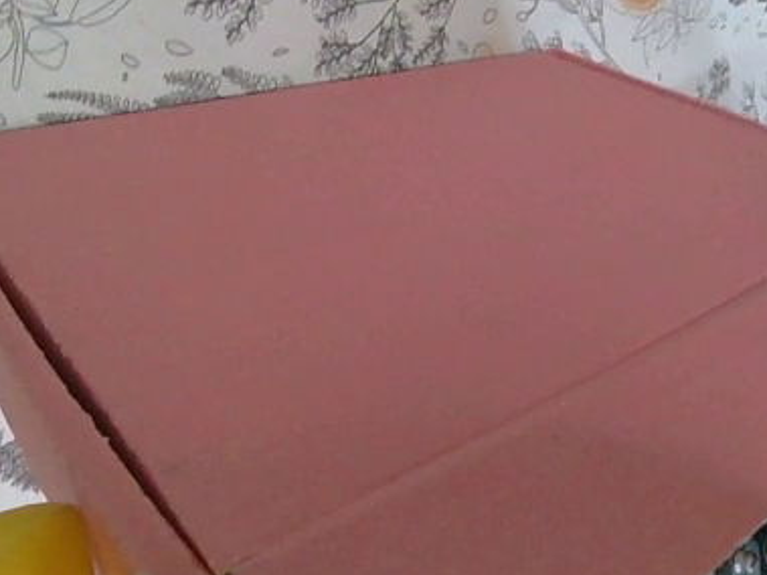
Question: depth from camera for the paper box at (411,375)
Answer: 10.9 cm

Question: How far laterally do the gripper fingers have to travel to be aligned with the paper box?
Answer: 0.4 cm to the left

Question: How far above or below the gripper's pointing line does the paper box sit in the in-hand camera?
Answer: 0.8 cm up

